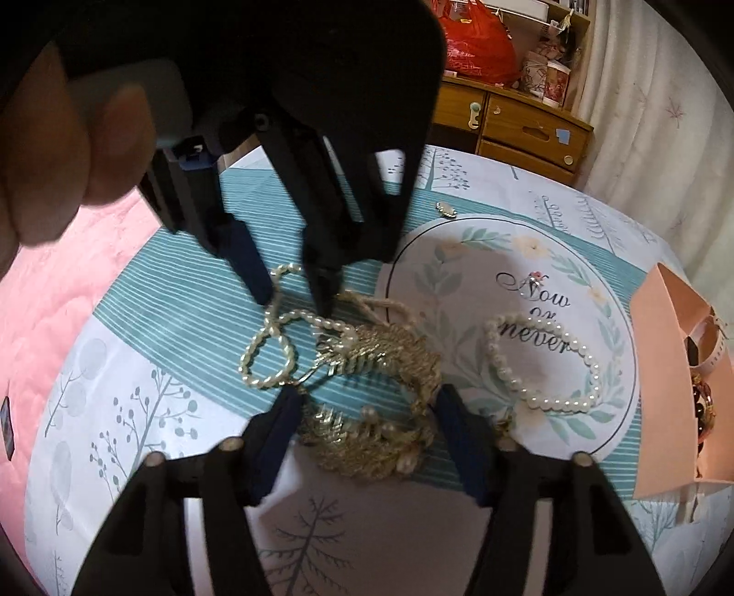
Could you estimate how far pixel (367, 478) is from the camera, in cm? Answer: It's about 10.4cm away.
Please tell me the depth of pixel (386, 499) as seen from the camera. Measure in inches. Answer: Roughly 3.9in from the viewpoint.
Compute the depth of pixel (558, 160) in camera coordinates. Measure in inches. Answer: About 24.7in.
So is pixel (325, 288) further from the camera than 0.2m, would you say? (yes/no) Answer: no
